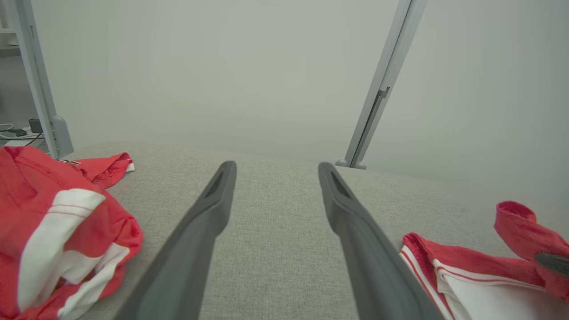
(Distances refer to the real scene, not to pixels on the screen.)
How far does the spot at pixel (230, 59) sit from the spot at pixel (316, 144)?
37.0 cm

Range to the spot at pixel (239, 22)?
56.6 cm

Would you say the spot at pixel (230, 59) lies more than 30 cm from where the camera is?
yes

